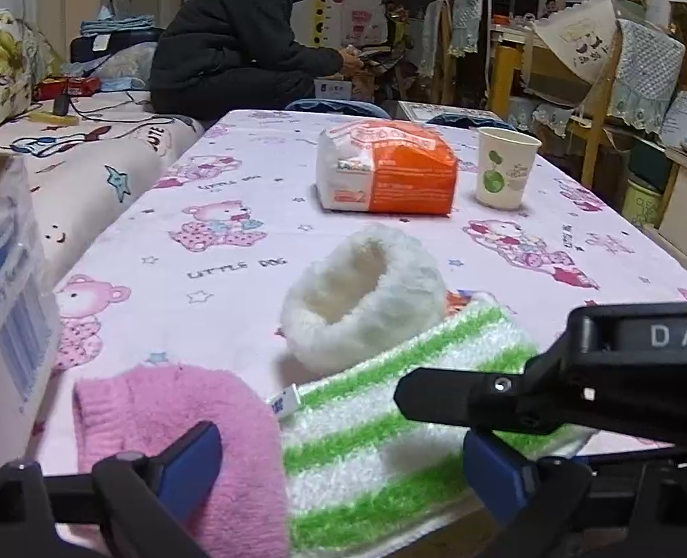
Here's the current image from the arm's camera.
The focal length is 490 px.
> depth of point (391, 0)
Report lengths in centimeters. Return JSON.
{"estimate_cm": 353}
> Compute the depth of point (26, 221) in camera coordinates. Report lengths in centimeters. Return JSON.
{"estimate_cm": 15}
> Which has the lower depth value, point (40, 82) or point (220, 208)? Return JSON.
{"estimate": "point (220, 208)"}
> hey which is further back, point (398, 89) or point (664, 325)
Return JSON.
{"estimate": "point (398, 89)"}
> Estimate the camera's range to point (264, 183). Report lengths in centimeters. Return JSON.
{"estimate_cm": 44}
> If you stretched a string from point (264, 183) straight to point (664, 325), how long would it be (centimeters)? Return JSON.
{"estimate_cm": 39}
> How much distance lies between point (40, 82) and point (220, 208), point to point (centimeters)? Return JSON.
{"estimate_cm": 129}
